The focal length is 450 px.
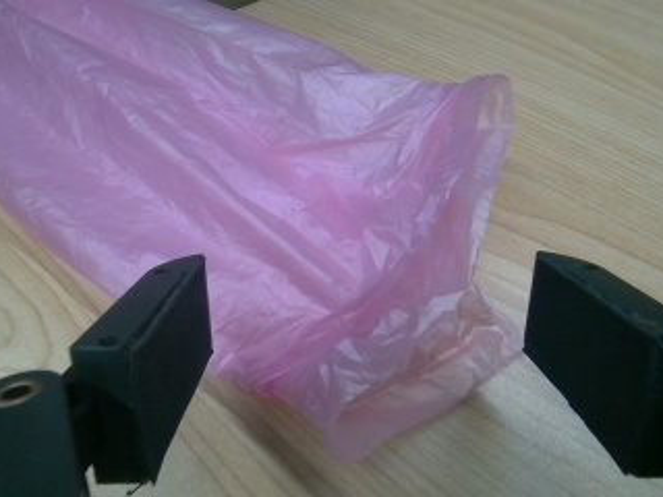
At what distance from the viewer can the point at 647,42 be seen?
0.661ft

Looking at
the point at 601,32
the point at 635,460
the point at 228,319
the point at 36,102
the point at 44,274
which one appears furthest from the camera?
the point at 601,32

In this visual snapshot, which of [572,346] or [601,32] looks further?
[601,32]

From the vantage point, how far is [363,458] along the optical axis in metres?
0.106

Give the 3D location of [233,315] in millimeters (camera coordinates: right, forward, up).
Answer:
(-22, 100, -15)

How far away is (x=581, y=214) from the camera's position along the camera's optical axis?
146 millimetres

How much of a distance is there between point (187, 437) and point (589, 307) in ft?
0.302

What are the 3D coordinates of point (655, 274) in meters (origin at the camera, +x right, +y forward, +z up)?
(0.097, 0.134, -0.008)

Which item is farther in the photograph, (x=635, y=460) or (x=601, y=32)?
(x=601, y=32)

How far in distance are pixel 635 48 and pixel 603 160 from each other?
7.8 centimetres

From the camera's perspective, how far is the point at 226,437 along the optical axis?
4.27 inches

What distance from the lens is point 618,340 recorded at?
68 millimetres

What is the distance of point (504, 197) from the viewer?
150 mm

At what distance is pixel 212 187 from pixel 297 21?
125mm

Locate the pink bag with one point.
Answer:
(307,208)

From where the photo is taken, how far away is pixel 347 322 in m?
0.094

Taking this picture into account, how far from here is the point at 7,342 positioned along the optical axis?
0.395 feet
